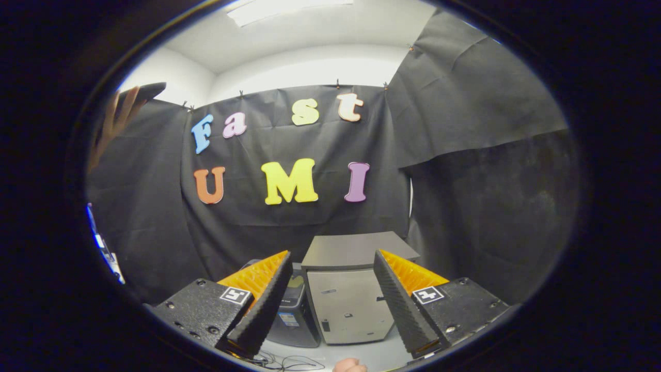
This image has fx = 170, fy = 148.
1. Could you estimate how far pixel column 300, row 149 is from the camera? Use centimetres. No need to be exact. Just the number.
106
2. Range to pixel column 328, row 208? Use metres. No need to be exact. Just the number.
1.09
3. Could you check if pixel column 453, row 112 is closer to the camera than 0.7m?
Yes
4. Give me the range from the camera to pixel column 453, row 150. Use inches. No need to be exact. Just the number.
19
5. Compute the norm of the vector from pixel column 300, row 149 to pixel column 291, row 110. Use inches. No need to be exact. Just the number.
14
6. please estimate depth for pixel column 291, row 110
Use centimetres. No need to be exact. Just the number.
104
